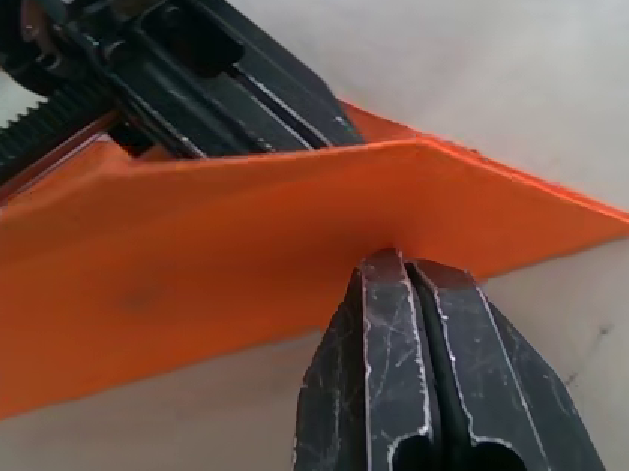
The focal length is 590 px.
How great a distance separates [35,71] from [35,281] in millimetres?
53

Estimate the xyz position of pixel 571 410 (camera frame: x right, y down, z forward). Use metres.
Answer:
(0.028, 0.019, 0.062)

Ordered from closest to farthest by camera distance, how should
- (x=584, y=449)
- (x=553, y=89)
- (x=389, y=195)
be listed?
1. (x=584, y=449)
2. (x=389, y=195)
3. (x=553, y=89)

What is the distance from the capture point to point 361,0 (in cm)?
16.8

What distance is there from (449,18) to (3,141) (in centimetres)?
11.2

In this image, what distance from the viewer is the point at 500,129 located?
0.425 feet

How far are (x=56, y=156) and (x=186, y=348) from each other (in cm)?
4.8

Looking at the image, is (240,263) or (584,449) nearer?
(584,449)

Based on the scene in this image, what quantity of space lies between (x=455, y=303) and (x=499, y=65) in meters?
0.09

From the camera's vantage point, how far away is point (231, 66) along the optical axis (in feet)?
0.37

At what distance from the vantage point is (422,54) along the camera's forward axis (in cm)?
15.0

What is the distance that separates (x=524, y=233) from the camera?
0.10 meters

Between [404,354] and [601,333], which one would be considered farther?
[601,333]

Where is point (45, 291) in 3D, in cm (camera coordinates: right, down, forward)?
(-4.4, 0.9, 10.1)

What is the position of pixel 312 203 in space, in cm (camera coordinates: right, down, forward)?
(0.0, -0.5, 9.0)

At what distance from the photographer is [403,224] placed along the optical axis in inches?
3.77

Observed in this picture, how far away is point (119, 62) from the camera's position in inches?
4.35

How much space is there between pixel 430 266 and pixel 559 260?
0.04 meters

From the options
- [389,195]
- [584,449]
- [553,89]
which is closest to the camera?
[584,449]

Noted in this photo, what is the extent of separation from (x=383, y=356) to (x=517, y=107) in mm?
88

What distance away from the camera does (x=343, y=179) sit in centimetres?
8.6

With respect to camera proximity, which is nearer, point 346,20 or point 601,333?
point 601,333

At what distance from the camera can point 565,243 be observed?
105 millimetres
